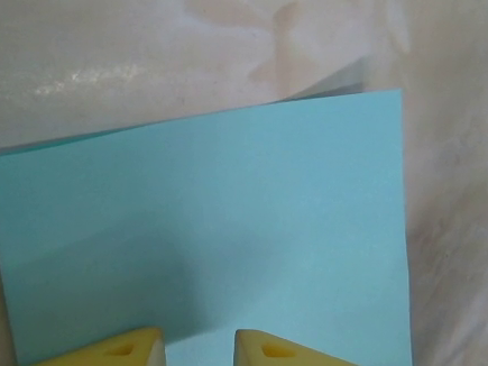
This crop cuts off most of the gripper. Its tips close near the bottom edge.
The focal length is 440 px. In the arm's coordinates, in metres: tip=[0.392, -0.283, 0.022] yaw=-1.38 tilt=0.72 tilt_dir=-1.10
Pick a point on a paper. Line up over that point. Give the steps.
Paper: pixel (206, 226)
Going straight down, the gripper lands at: (187, 344)
Offset right in the picture ≈ 0.005 m
Offset up in the picture ≈ 0.027 m
Picture right, in the arm's axes = (cos(yaw), sin(yaw)) = (cos(-1.38), sin(-1.38)) = (0.190, -0.982)
Picture up, in the arm's axes = (-sin(yaw), cos(yaw)) = (0.982, 0.190)
Move = offset right × picture right + offset up × picture up = 0.005 × (0.190, -0.982) + 0.027 × (0.982, 0.190) = (0.027, 0.000) m
Goal = tip + move = (0.392, -0.283) + (0.027, 0.000) = (0.419, -0.283) m
Distance to move = √(0.027² + 0.000²) = 0.027 m
Lined up before moving (within 0.02 m)? 0.027 ≥ 0.02, so no
